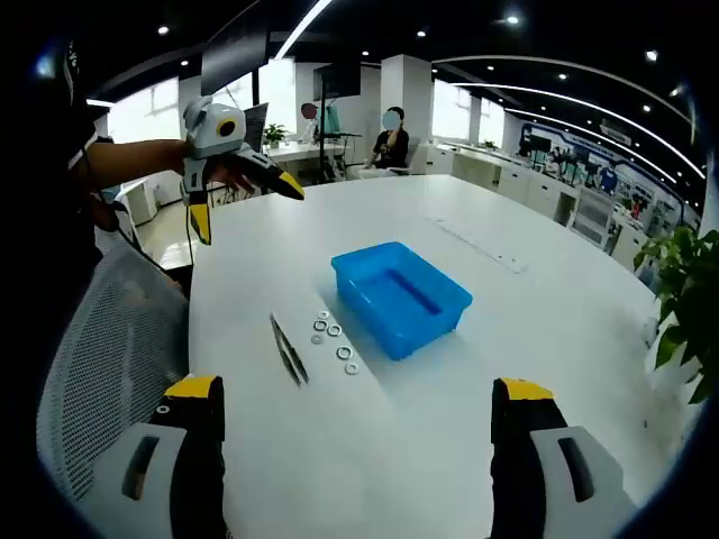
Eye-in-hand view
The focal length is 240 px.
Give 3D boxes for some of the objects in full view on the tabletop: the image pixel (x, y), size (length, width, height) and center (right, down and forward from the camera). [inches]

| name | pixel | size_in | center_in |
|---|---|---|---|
| blue plastic bin | [401, 299] | [6.9, 5.1, 2.2] | [2.0, 1.2, 12.5] |

